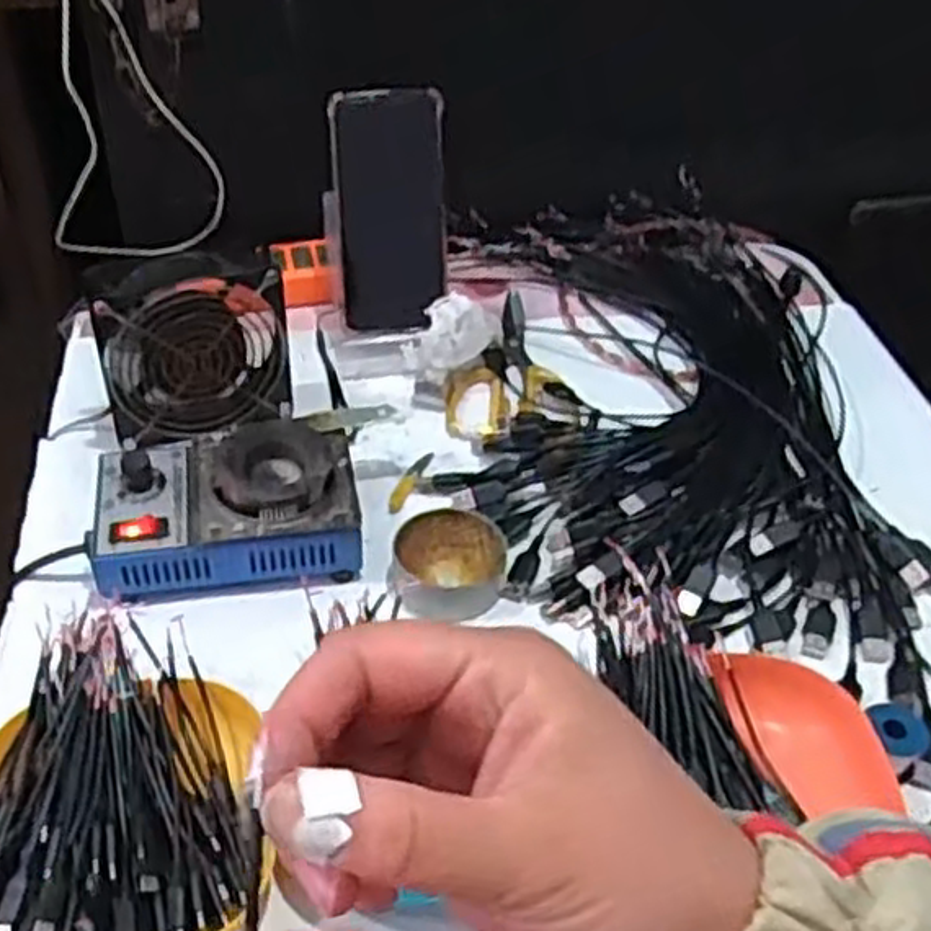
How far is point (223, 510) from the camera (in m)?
0.604
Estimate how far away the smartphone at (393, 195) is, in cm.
76.9
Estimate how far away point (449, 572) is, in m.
0.610
